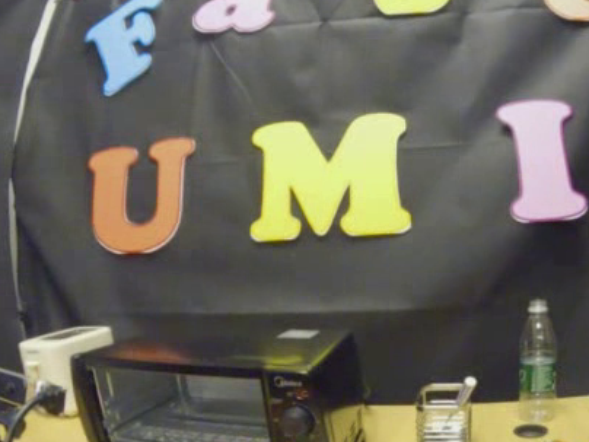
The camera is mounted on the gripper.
Measured from the camera, pixel (x=129, y=64) is 128.4 centimetres away.
From the viewpoint of this photo, pixel (x=261, y=380) is 47.3 centimetres away.
The distance between the lens and pixel (x=322, y=9) is 113.5 centimetres.
Between pixel (x=289, y=121) and pixel (x=502, y=181), the one lying at greater depth is pixel (x=289, y=121).
From pixel (x=129, y=64) to pixel (x=322, y=9) it is 59.2 centimetres.
